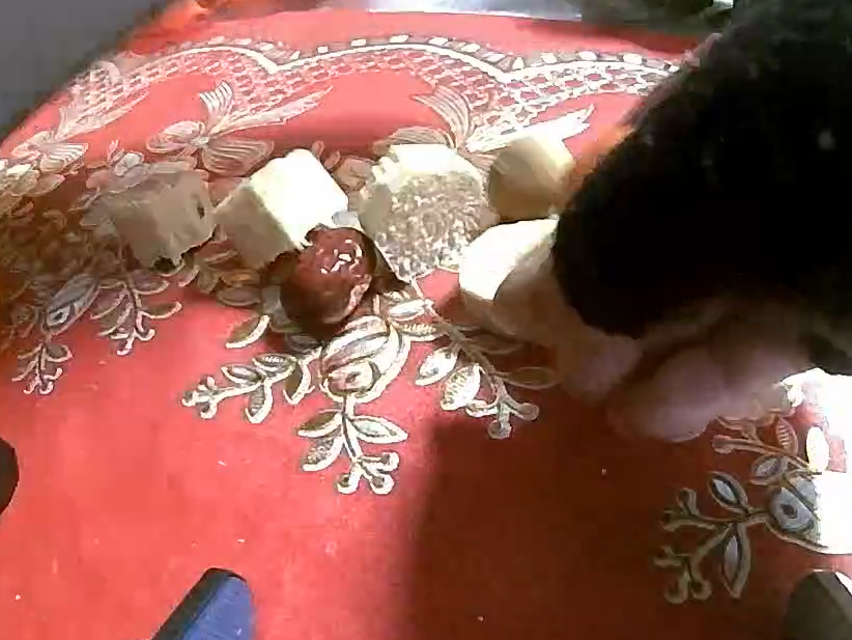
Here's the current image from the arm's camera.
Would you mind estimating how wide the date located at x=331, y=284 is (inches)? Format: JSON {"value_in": 1.1}
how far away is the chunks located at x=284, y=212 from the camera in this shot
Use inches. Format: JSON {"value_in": 5.7}
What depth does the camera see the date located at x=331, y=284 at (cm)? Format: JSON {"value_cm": 14.4}
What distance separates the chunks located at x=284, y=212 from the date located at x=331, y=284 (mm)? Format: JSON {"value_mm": 24}
